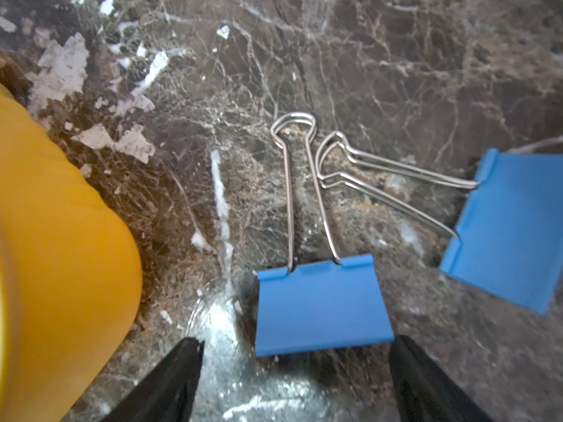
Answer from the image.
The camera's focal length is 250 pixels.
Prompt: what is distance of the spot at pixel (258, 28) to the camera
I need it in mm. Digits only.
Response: 124

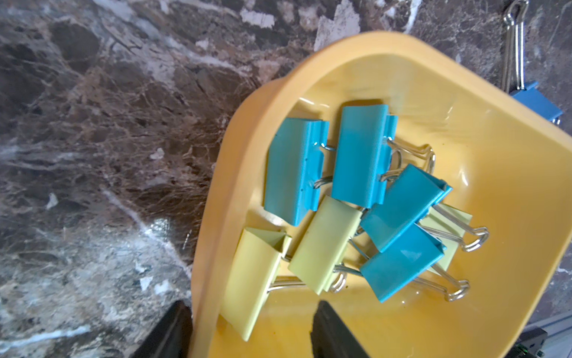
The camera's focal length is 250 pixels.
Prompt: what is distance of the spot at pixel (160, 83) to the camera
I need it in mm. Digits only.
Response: 106

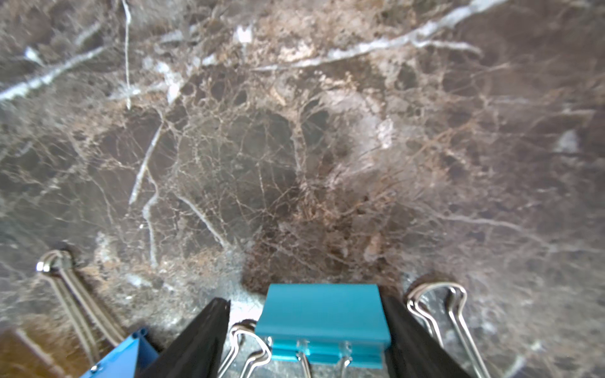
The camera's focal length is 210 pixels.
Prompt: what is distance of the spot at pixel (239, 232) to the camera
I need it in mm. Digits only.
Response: 106

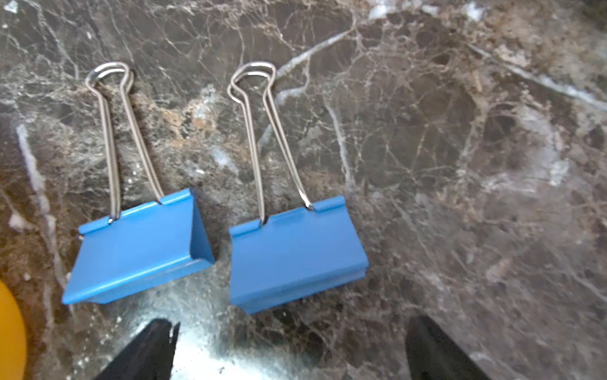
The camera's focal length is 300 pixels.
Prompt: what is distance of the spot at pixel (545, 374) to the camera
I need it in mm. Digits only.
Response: 137

